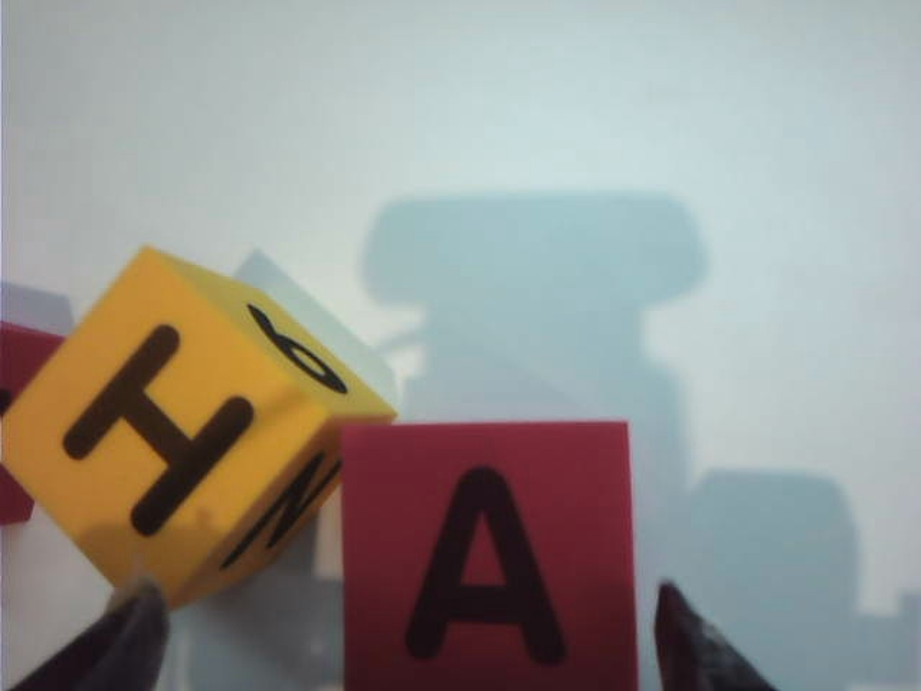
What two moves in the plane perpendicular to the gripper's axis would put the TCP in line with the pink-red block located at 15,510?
11.3 cm to the left; 4.8 cm down.

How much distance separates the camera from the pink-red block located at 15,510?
Around 17.5 cm.

